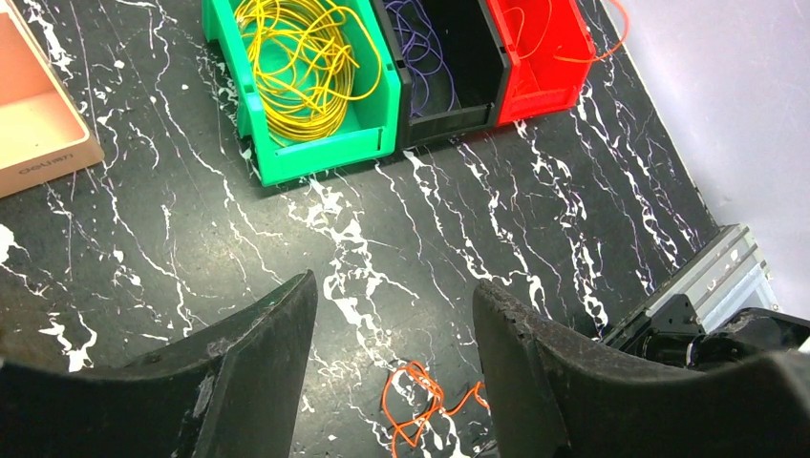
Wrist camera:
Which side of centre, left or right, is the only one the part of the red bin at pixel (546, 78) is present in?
right
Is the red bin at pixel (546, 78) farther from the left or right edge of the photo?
left
